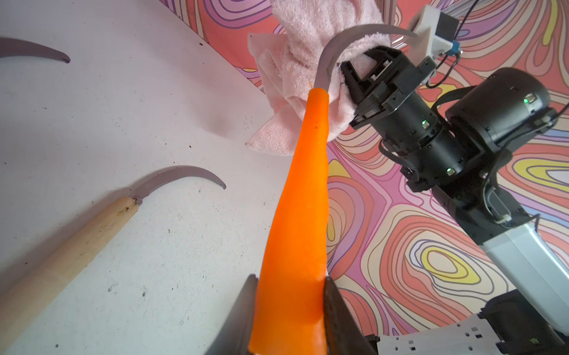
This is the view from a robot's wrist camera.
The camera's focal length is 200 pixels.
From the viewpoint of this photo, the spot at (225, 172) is 380mm away.
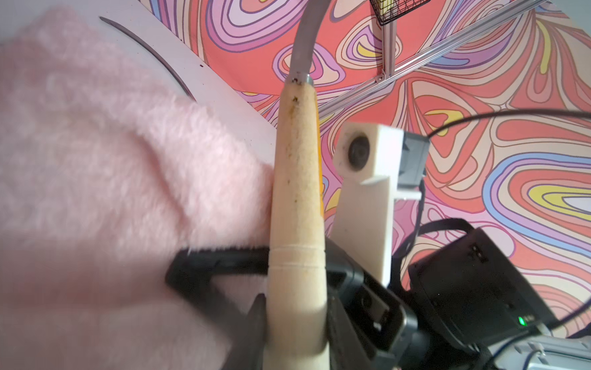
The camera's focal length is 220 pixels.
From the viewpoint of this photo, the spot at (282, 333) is 71mm away.
